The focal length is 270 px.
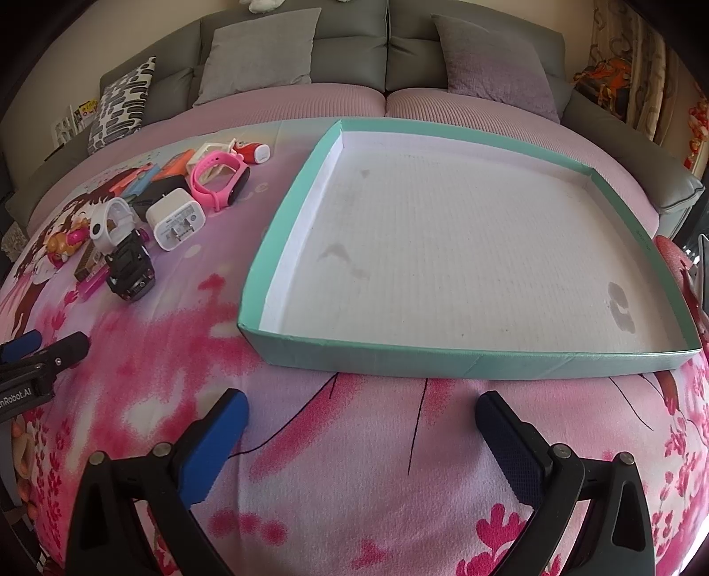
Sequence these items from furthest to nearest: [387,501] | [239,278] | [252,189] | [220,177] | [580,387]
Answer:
1. [220,177]
2. [252,189]
3. [239,278]
4. [580,387]
5. [387,501]

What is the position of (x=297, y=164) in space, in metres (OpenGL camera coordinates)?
(-0.057, 0.138, -0.222)

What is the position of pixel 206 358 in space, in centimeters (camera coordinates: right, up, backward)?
(-7.2, -2.1, -11.3)

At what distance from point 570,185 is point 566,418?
26.0 cm

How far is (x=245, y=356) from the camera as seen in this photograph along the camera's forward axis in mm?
115

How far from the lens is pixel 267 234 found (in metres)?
0.119

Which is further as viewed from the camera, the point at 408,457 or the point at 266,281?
the point at 266,281

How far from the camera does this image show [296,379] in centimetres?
11.0

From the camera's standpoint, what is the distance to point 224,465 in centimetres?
8.6

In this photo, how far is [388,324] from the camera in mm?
123

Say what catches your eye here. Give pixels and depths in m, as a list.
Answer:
- pink watch (220,182): 0.214 m

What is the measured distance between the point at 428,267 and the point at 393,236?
0.030m

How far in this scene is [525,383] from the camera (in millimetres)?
106

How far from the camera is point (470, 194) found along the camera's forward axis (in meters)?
0.183

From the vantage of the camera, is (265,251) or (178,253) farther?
(178,253)

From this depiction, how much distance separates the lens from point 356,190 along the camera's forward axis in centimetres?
18.6

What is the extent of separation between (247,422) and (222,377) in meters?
0.025

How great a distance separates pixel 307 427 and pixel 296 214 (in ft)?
0.371
